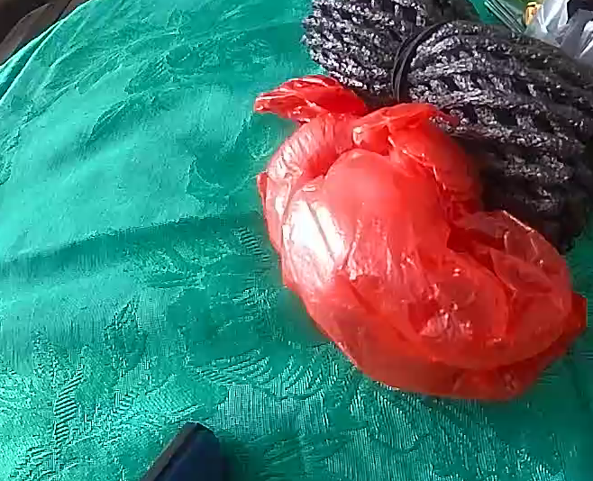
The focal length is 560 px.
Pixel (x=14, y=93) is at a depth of 25cm.
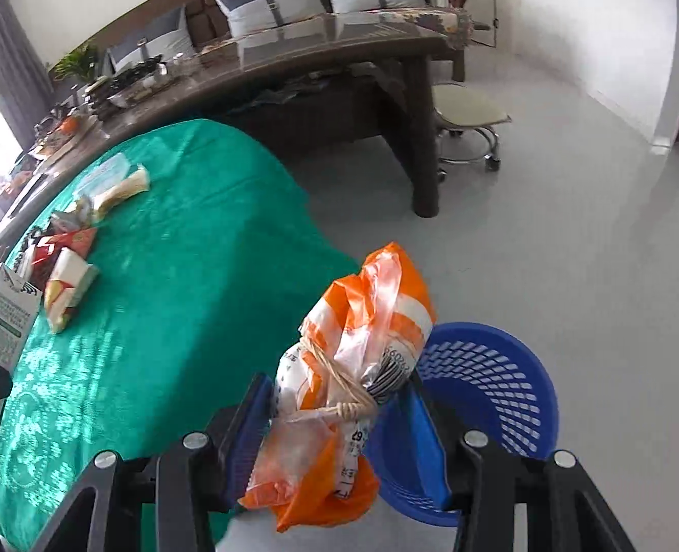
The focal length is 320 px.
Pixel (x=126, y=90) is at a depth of 57cm.
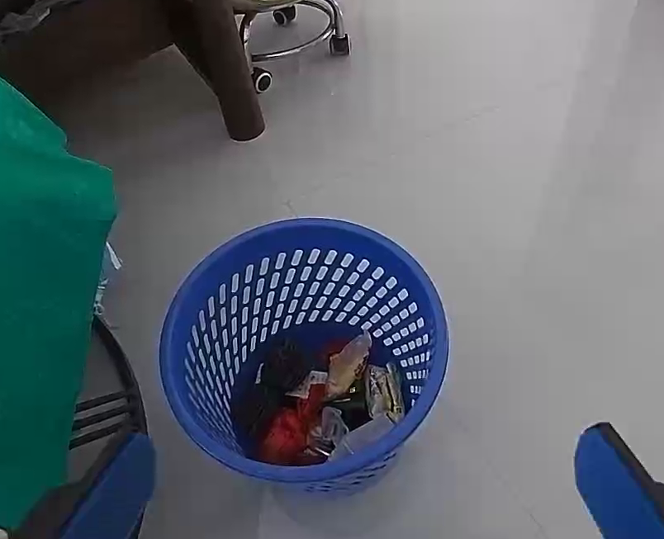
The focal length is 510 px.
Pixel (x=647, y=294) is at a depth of 70cm.
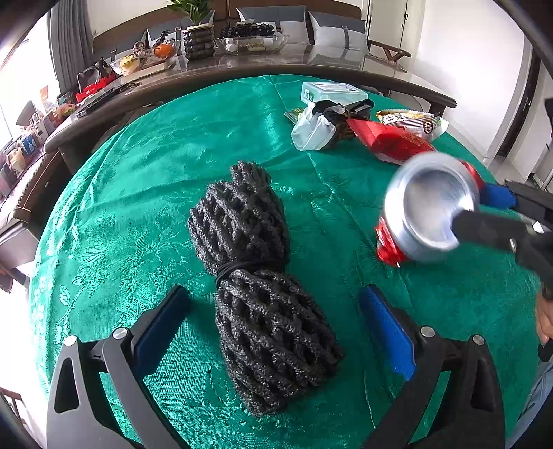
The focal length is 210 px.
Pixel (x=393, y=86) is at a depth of 40cm.
